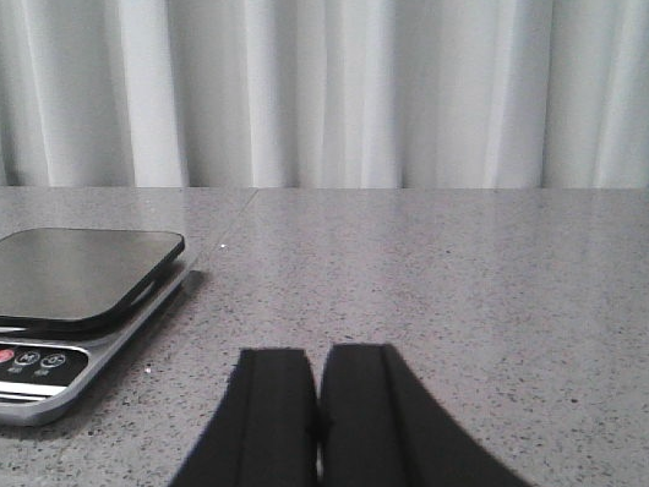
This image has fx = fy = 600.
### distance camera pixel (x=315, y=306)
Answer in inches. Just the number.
16.4

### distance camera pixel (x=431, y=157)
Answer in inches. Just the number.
28.4

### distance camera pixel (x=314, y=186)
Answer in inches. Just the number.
29.2

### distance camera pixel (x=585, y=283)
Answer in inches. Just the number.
17.7

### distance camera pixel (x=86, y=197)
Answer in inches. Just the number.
27.4

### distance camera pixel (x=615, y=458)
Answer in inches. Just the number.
10.7

